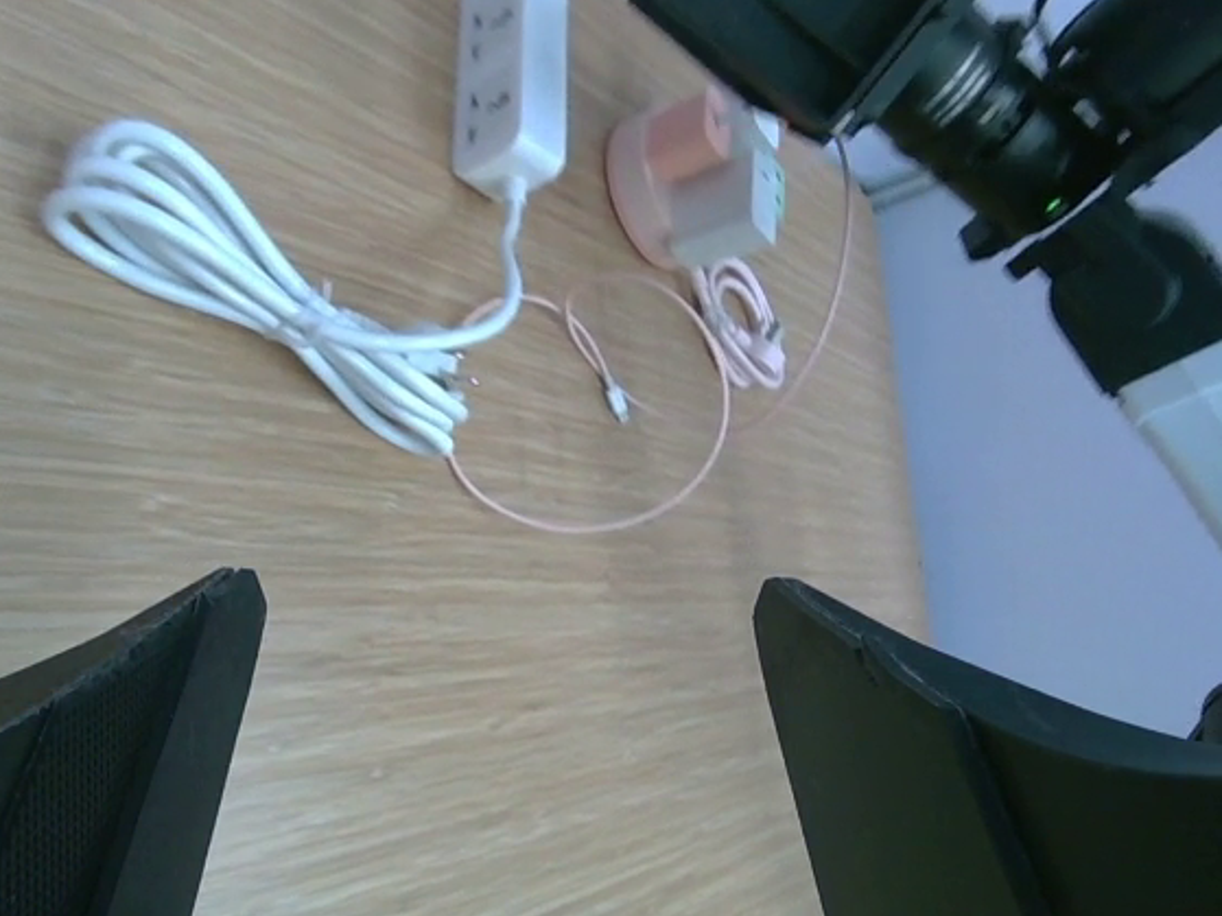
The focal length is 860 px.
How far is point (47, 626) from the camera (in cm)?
25.8
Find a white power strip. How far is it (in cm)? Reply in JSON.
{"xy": [510, 86], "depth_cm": 40.4}
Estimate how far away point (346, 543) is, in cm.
34.5
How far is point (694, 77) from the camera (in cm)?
64.7
